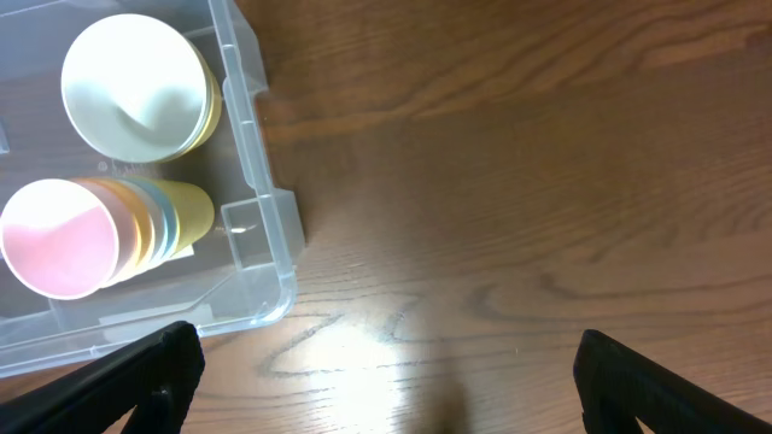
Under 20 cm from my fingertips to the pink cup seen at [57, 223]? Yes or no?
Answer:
no
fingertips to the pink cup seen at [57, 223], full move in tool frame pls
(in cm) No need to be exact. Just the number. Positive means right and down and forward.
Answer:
(-20, 3, 14)
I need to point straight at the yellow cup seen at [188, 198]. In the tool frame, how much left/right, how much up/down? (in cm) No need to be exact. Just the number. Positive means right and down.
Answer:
(-17, 6)
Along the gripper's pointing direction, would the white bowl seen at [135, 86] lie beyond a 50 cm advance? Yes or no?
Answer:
no
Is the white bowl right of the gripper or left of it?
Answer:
left
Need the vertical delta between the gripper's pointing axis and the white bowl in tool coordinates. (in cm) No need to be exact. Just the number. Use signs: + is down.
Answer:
-3
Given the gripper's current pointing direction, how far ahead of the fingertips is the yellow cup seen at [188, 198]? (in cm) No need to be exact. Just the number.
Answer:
25
